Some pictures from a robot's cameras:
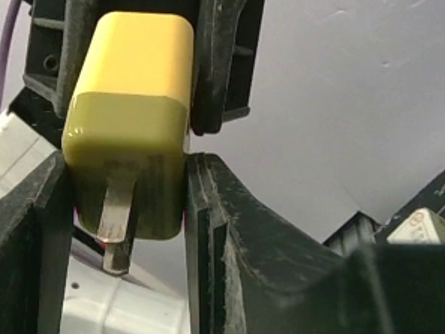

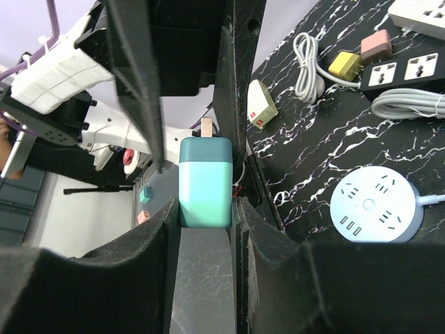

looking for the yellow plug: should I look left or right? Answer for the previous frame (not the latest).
left
